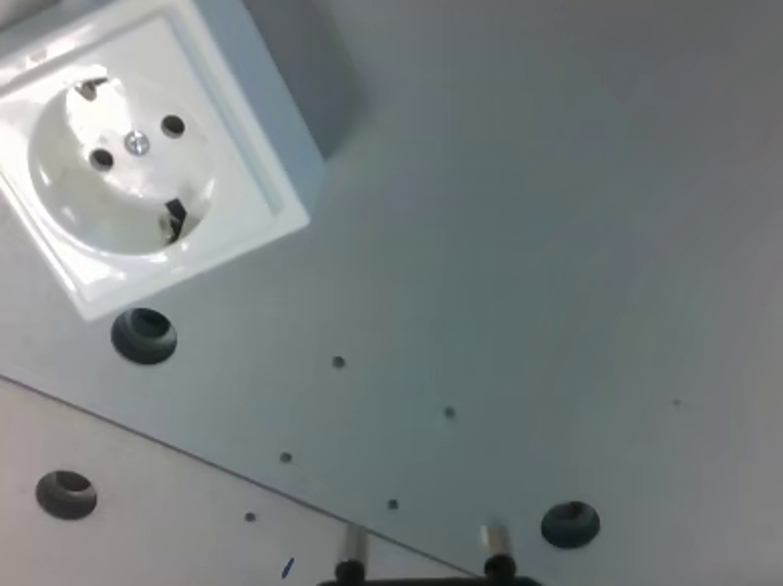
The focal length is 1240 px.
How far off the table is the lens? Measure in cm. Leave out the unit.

31.0

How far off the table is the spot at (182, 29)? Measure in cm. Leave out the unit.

4.8

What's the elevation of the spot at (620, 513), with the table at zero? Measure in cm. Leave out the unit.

0.0

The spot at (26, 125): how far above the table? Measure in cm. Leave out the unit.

5.0

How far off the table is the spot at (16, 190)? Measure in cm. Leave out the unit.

4.9

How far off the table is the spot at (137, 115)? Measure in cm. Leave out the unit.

3.4

